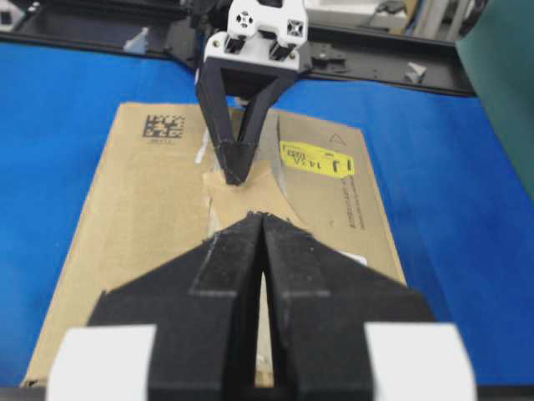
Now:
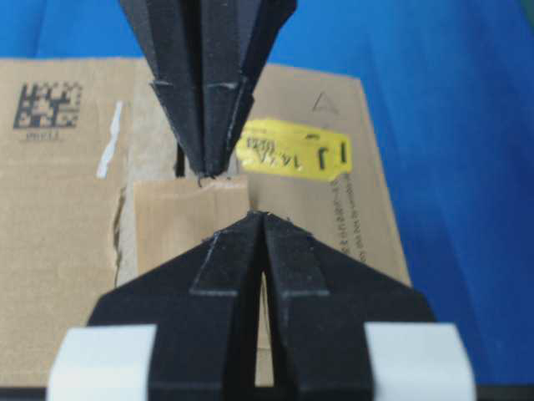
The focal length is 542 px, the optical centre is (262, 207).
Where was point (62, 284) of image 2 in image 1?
[177, 211]
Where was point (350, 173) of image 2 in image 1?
[353, 175]
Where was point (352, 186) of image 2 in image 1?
[355, 183]
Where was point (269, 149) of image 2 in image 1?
[301, 157]
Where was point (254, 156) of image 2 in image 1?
[292, 160]
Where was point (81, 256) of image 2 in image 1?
[188, 199]
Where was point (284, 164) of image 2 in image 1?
[311, 166]
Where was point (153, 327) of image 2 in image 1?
on the gripper
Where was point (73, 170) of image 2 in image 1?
[180, 158]
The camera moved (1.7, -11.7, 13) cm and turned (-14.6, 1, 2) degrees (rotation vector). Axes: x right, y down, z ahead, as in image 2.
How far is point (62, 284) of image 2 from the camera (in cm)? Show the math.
Same point in image 1: (177, 211)
Lens distortion: small
Without the rotation = (177, 211) rotated by (14.6, -1, -2) degrees = (162, 73)
Disparity in y = 73 - 284 = -211 px
Pixels from centre = 73 - 207 = -134 px
Depth = (focal length × move down - pixels from centre × move ahead) / disparity = (542 × (-11.7) - (-134) × 13) / (-211) = (-6341.4 - (-1742)) / (-211) = -4599.4 / (-211) = 21.8 cm
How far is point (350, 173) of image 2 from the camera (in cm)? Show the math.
Same point in image 1: (353, 175)
Lens distortion: small
Without the rotation = (353, 175) rotated by (14.6, -1, -2) degrees = (344, 28)
Disparity in y = 28 - 173 = -145 px
Pixels from centre = 28 - 207 = -179 px
Depth = (focal length × move down - pixels from centre × move ahead) / disparity = (542 × (-11.7) - (-179) × 13) / (-145) = (-6341.4 - (-2327)) / (-145) = -4014.4 / (-145) = 27.7 cm
